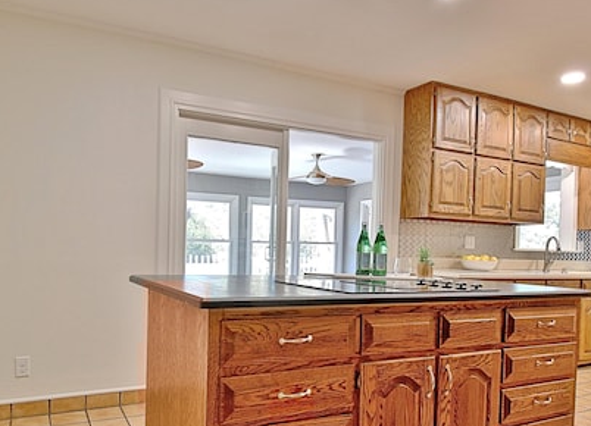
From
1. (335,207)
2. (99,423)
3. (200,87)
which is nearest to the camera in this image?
(99,423)

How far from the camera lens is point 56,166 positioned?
9.64 feet

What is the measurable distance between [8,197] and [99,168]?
54 cm

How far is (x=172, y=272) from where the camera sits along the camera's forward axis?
3.28 m

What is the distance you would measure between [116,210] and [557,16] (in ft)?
9.18

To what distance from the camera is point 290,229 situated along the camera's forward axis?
8640 millimetres

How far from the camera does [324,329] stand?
151 cm

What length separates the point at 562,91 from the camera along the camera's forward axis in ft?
14.1

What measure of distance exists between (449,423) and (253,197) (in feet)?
7.39

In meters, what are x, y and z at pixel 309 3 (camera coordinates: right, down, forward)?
(0.07, -1.14, 2.88)

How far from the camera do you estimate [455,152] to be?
422 cm

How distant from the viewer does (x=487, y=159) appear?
4.40 metres

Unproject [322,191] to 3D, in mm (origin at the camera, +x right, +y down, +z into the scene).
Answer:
(472, -359, 9062)

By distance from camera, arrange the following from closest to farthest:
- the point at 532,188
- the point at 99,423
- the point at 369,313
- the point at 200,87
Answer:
1. the point at 369,313
2. the point at 99,423
3. the point at 200,87
4. the point at 532,188

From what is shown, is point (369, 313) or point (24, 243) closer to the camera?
point (369, 313)

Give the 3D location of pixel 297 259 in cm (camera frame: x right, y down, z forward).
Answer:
(3, 83, 875)

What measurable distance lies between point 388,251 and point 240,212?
1.37 m

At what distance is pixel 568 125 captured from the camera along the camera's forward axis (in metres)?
4.98

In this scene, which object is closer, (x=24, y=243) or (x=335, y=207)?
(x=24, y=243)

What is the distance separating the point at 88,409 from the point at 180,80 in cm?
218

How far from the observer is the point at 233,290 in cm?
158

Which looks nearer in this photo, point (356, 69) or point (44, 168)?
point (44, 168)

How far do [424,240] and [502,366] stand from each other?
270cm
